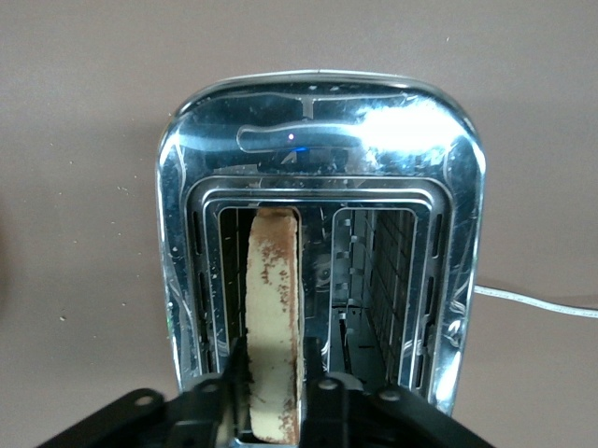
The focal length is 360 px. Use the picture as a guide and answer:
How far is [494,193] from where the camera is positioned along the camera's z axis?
0.337 metres

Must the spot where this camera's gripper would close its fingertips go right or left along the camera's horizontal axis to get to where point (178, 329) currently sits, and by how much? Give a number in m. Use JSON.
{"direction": "left", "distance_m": 0.052}

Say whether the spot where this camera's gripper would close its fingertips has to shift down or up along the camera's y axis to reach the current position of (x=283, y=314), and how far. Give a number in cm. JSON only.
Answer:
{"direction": "up", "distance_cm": 2.6}

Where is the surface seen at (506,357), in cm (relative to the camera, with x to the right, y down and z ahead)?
(22.4, 14.3, 39.0)

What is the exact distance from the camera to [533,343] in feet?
1.260

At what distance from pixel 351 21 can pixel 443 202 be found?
0.212m

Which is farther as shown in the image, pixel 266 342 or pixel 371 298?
pixel 371 298

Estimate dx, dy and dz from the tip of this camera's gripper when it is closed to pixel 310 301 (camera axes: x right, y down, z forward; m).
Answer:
(0.015, -0.022, 0.016)

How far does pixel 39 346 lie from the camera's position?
0.405 meters

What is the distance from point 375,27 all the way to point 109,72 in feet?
0.762

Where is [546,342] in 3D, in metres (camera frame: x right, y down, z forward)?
(0.262, 0.125, 0.383)

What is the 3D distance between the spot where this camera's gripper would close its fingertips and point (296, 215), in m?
0.065

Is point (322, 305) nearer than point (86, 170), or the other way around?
point (322, 305)

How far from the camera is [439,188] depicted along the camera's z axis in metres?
0.156

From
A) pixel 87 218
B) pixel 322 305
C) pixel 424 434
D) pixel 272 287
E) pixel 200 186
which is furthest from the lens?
pixel 87 218

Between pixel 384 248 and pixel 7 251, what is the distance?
1.246 feet

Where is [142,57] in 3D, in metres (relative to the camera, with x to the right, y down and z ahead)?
(-0.138, -0.146, 0.311)

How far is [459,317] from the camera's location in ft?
0.586

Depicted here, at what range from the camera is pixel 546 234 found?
1.139ft

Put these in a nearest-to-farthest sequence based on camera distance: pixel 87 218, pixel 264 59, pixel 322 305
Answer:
pixel 322 305
pixel 264 59
pixel 87 218

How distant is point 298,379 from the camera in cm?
14.3

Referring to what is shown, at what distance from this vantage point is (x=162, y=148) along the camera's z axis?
157 mm

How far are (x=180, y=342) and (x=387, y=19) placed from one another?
0.945 ft

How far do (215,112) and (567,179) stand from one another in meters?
0.335

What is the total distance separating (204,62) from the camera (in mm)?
310

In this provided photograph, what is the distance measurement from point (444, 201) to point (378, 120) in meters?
0.045

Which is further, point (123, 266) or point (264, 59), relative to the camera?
point (123, 266)
